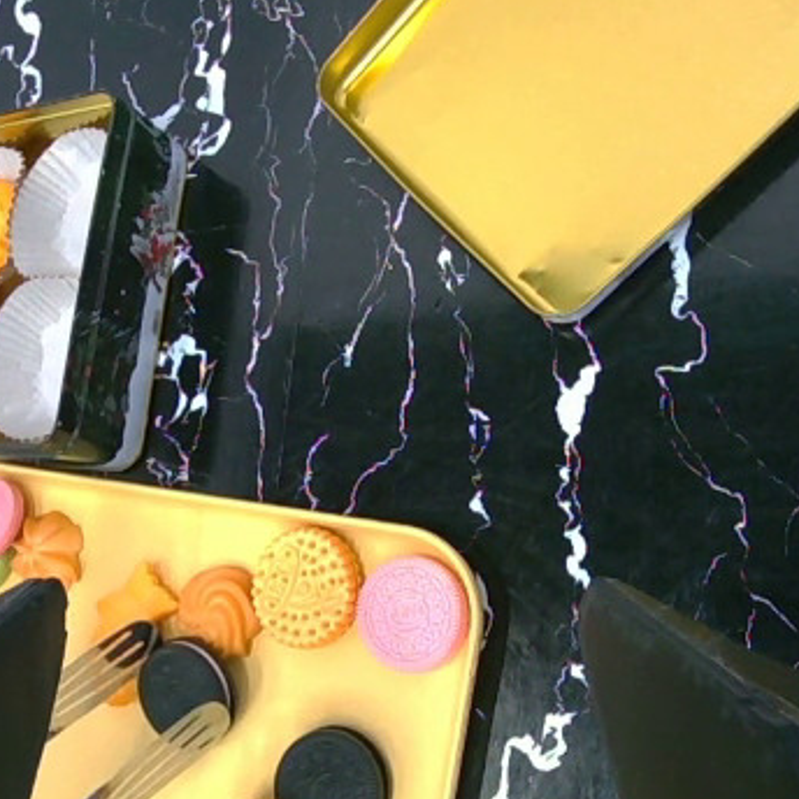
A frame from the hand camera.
To centre the dark cookie in a zoomed-in view, which direction should the view window pan, left or right?
(1) left (2) right
(1)
Does dragging the dark cookie leftward take it away from the middle of the image?
(1) no (2) yes
(2)
